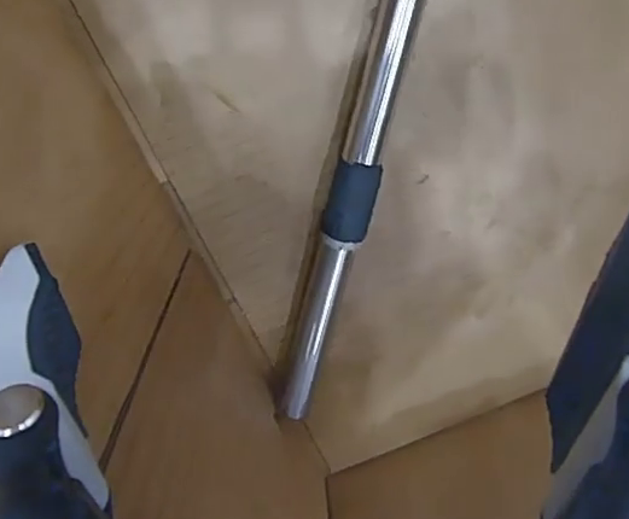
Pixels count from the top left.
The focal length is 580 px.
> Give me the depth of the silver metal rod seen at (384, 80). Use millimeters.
235 mm
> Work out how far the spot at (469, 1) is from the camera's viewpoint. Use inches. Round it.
9 in
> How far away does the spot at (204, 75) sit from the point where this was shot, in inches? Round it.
10 in
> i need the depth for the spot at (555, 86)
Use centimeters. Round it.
25 cm
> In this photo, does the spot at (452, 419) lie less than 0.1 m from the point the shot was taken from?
no
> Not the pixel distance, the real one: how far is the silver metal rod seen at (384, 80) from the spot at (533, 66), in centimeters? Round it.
7 cm
